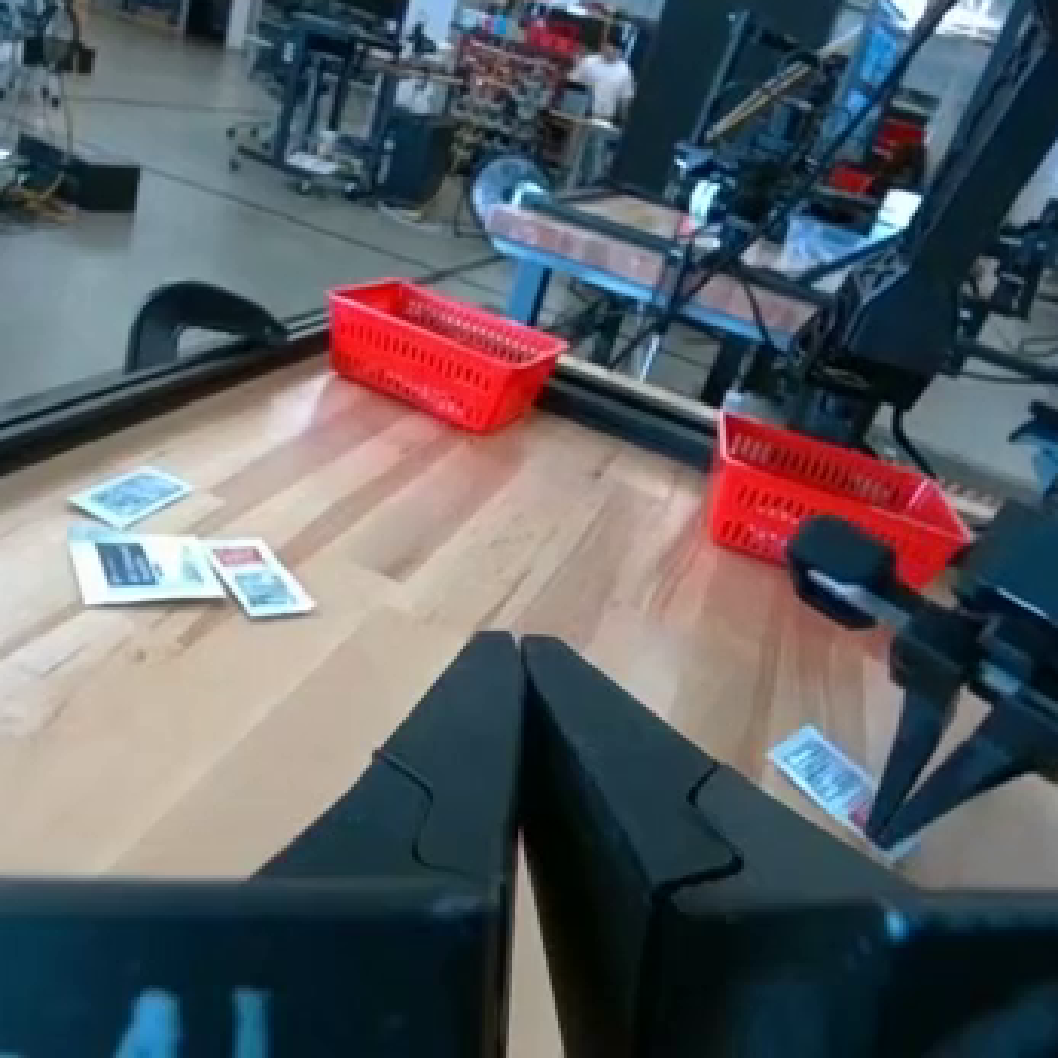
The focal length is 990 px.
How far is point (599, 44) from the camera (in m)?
3.540
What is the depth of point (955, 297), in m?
0.612
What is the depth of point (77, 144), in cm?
376.5
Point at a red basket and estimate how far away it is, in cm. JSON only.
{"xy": [422, 346], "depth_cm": 66.0}
